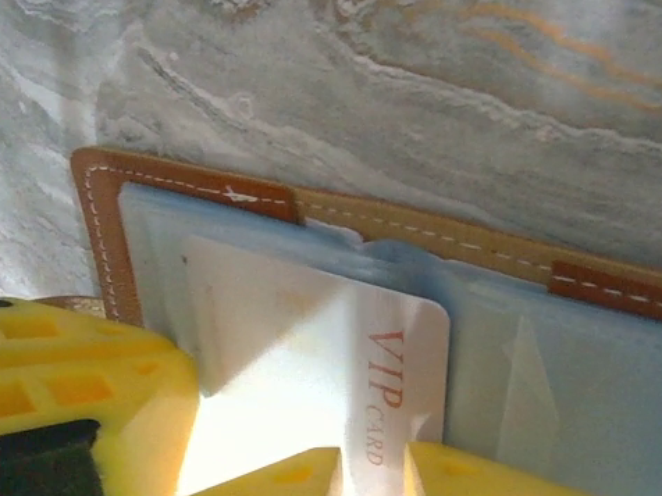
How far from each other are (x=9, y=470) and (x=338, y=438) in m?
0.053

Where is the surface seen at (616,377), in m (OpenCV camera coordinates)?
(0.039, 0.017, 0.070)

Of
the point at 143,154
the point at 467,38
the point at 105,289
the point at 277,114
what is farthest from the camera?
the point at 105,289

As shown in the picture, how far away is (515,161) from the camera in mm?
74

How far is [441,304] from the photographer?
8.1cm

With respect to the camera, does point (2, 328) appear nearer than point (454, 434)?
No

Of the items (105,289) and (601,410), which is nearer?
(601,410)

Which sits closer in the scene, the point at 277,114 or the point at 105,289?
the point at 277,114

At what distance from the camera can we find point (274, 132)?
0.310 feet

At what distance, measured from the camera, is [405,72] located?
78 millimetres

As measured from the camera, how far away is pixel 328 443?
104 millimetres

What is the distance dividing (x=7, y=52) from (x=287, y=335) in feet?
0.299

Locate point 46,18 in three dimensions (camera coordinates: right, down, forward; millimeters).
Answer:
(-57, -46, 115)

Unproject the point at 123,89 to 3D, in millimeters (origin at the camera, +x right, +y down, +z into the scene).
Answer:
(-41, -31, 111)

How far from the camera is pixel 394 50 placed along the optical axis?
0.254ft

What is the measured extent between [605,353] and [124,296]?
105mm

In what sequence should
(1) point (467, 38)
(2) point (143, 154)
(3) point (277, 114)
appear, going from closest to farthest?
(1) point (467, 38), (3) point (277, 114), (2) point (143, 154)

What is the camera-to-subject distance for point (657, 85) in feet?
0.201

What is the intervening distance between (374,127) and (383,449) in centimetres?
5.7

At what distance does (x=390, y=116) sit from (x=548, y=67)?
0.078ft

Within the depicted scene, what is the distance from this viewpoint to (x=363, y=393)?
3.71 inches

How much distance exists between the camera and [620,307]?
6.9cm

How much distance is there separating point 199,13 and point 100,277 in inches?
2.87
